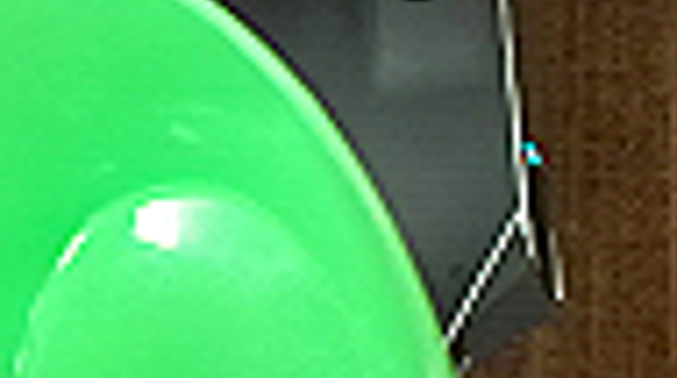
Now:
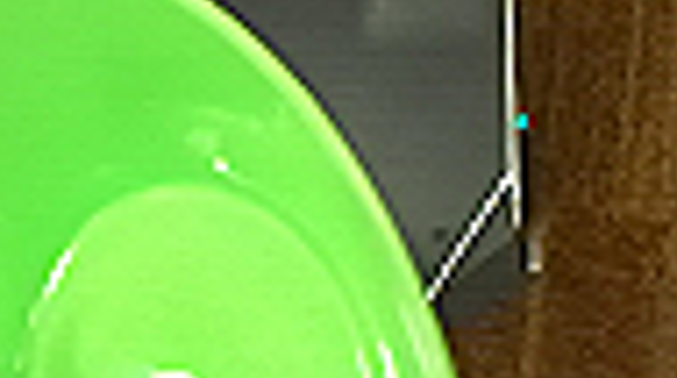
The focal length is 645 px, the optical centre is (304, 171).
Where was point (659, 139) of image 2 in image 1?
out of view
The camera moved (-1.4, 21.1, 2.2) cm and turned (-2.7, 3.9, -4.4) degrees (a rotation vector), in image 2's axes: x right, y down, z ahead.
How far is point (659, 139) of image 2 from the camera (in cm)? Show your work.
Match in image 1: out of view, so can't triangulate
Depth by eye: about 64.7 cm
